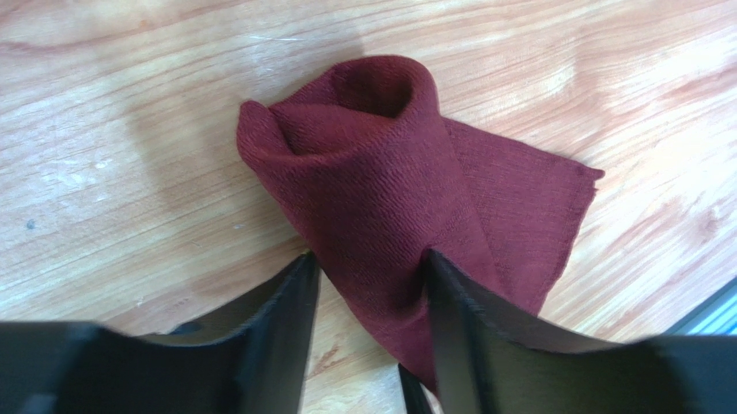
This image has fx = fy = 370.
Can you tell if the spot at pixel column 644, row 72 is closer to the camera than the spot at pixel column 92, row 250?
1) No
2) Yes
1)

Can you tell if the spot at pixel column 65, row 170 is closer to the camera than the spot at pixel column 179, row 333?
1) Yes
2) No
2)

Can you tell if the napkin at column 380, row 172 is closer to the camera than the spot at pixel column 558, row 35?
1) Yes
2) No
1)

